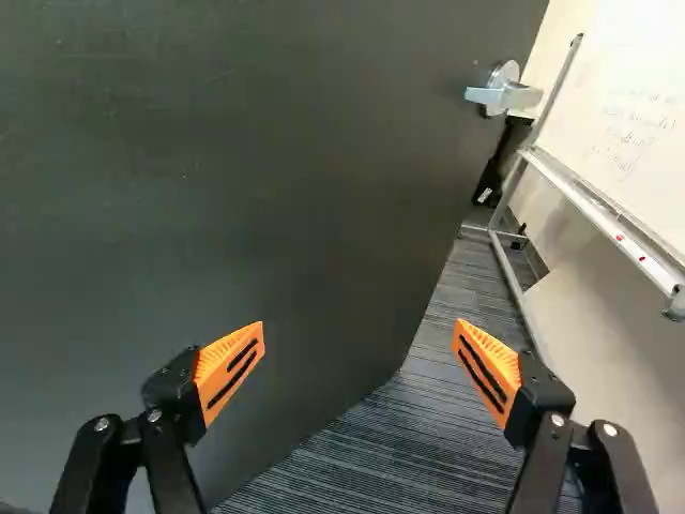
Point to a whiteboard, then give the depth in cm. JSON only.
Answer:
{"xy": [626, 117], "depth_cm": 87.8}

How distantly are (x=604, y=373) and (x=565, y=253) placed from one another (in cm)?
72.9

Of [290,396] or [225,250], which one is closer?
[225,250]

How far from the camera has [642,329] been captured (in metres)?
0.795

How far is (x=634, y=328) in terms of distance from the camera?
823 mm

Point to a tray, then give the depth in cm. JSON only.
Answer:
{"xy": [610, 213], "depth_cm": 87.4}

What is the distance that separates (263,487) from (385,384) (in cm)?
51.6

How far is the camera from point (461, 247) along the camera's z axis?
1864 mm

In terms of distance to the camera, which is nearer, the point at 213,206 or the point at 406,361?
the point at 213,206

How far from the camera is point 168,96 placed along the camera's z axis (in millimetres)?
189

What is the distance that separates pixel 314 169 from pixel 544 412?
0.957 ft

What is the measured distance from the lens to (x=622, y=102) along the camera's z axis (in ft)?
2.968

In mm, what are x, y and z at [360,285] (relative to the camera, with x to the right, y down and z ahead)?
(16, 36, 510)

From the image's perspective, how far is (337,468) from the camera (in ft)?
2.630

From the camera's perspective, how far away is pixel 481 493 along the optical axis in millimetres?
790

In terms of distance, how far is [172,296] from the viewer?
27.9 centimetres

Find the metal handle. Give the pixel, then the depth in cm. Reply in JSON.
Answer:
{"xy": [503, 91], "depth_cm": 35.4}

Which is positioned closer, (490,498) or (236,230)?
(236,230)

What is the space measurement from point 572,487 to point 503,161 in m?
2.499

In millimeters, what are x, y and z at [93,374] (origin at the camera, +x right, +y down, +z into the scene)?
(-280, 116, 269)
